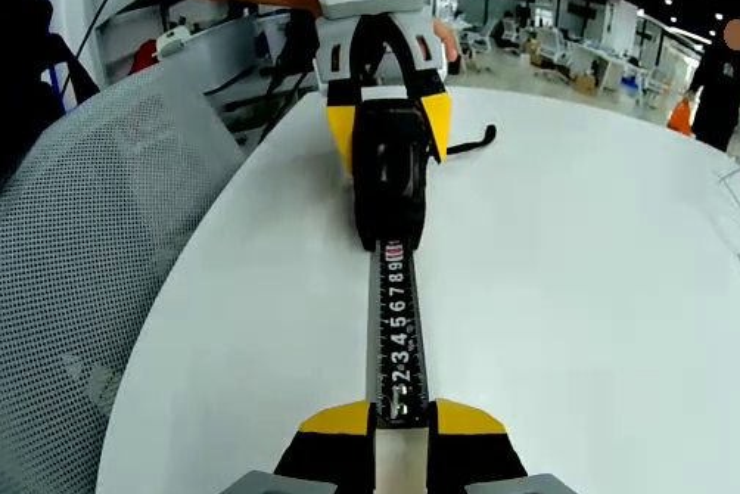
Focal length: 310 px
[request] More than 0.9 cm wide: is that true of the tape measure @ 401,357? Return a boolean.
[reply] True
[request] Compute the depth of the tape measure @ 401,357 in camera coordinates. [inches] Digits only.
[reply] 5.6
